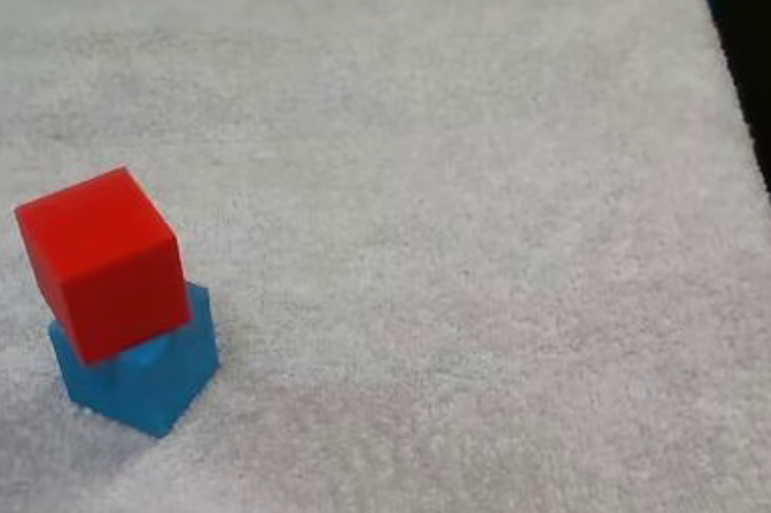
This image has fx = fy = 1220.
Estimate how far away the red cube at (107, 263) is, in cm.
38.0
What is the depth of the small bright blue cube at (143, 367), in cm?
41.5
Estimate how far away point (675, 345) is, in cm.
41.9
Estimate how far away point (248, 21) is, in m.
0.592
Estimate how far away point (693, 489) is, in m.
0.376
